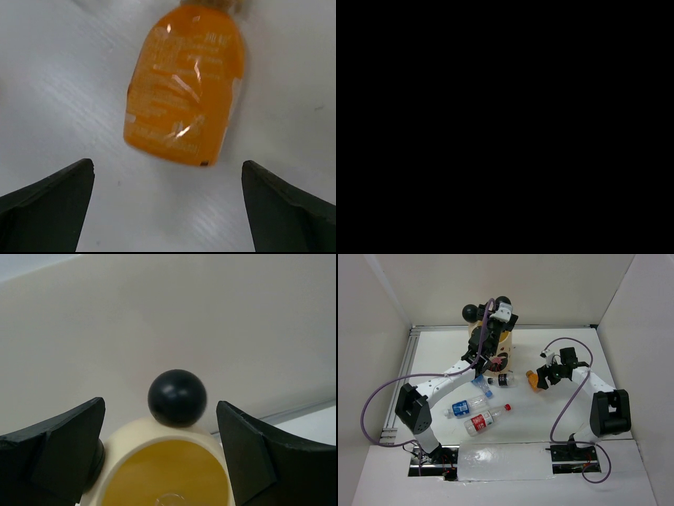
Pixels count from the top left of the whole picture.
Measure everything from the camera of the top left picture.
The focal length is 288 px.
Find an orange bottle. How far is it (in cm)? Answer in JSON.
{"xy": [186, 87], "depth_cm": 15.5}
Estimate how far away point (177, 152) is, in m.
0.16
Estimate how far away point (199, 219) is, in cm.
22.6
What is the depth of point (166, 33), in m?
0.16
